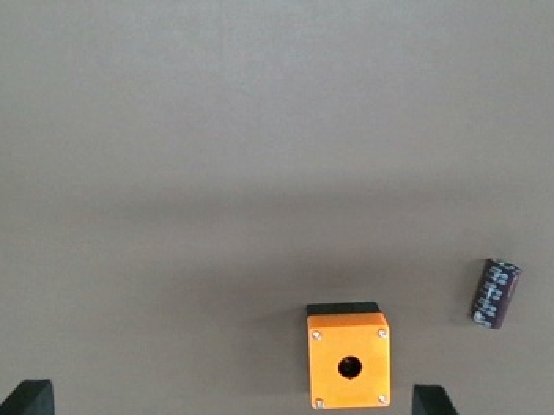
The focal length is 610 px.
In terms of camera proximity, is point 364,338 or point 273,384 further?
point 273,384

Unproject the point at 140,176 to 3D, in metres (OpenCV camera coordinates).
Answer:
(-0.130, -0.030, 0.582)

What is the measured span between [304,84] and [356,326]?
0.23 meters

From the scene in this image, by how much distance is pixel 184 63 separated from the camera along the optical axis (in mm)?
561

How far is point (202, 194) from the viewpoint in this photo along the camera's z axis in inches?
23.02

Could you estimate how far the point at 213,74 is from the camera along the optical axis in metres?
0.56

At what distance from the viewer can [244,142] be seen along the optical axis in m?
0.57

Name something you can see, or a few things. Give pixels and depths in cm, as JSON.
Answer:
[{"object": "small dark cylinder", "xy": [494, 291], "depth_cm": 57.9}]

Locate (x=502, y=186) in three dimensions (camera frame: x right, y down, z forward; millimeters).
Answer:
(217, -21, 583)

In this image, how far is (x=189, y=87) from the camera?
0.56 m

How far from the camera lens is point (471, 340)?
0.61 m

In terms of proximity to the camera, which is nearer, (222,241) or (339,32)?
(339,32)

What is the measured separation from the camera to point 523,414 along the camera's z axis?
2.065 ft

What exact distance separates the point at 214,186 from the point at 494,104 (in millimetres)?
276

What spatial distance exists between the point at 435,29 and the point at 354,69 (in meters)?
0.08

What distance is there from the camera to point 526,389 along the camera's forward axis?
0.62 metres

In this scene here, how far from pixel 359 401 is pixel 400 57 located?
0.32 m

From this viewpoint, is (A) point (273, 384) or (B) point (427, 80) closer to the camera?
(B) point (427, 80)
